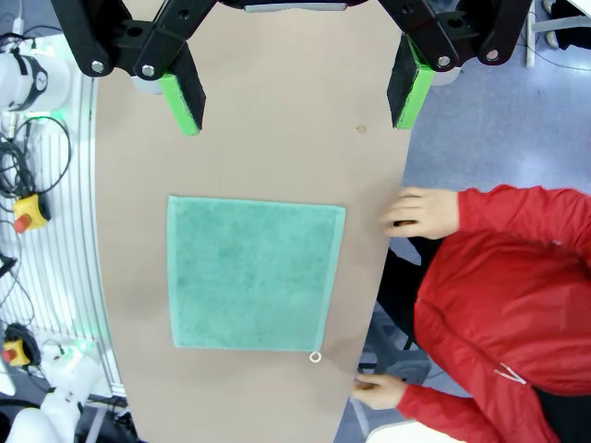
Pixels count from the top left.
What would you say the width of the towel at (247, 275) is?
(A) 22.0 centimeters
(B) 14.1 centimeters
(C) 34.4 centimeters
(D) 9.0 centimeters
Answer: C
